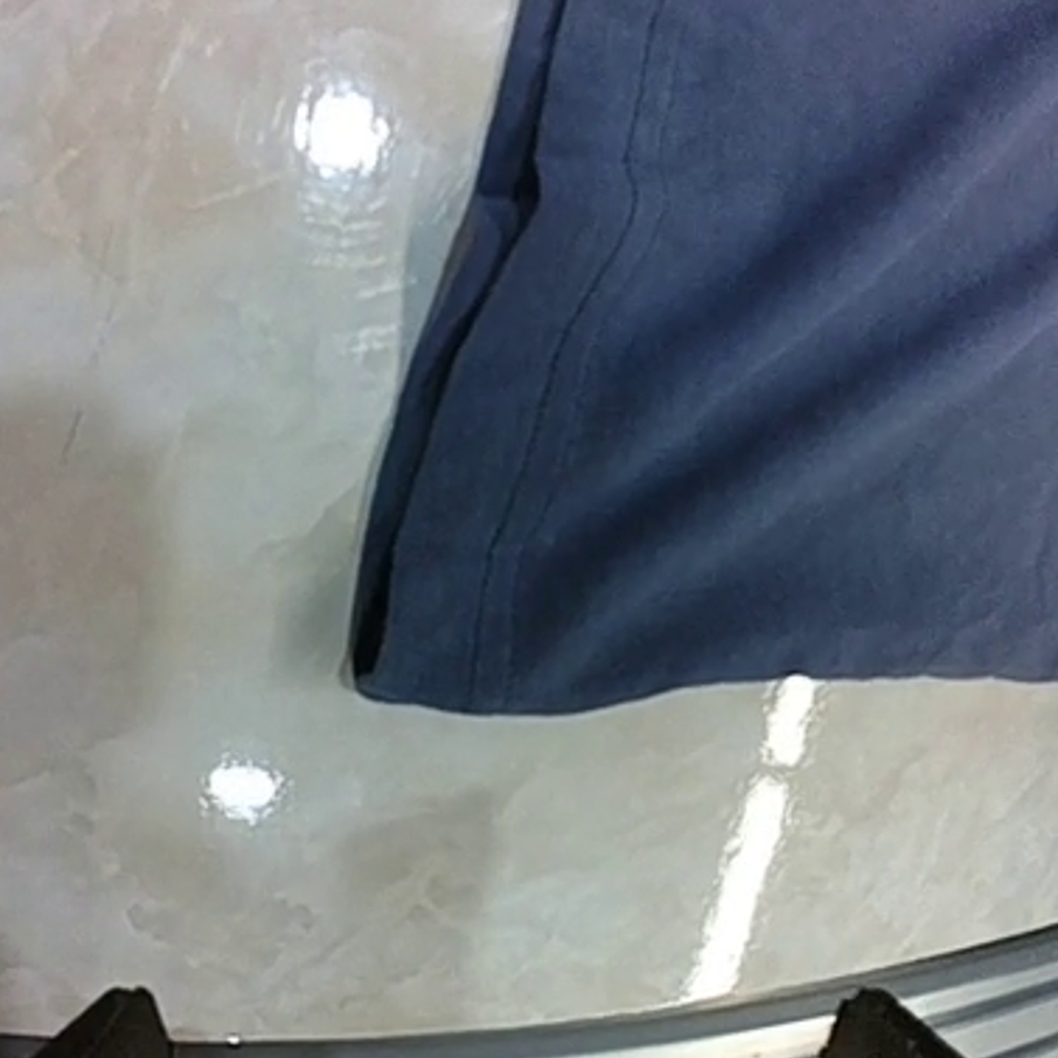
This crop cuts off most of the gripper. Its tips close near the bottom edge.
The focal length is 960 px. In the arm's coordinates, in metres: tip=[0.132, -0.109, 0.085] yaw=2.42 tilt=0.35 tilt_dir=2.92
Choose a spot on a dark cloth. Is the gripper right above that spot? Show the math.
Dark cloth: at (913, 312)
Going straight down, the gripper lands at: (353, 731)
Offset right in the picture ≈ 0.115 m
Offset up in the picture ≈ 0.076 m
Picture right, in the arm's axes = (cos(yaw), sin(yaw)) = (cos(2.42), sin(2.42)) = (-0.751, 0.661)
Picture up, in the arm's axes = (-sin(yaw), cos(yaw)) = (-0.661, -0.751)
Move = offset right · picture right + offset up · picture up = 0.115 · (-0.751, 0.661) + 0.076 · (-0.661, -0.751) = (-0.137, 0.019) m
Goal = tip + move = (0.132, -0.109) + (-0.137, 0.019) = (-0.005, -0.090) m
Length of the move = √((-0.137)² + 0.019²) = 0.138 m
Lined up (within 0.02 m)? 0.138 ≥ 0.02, so no
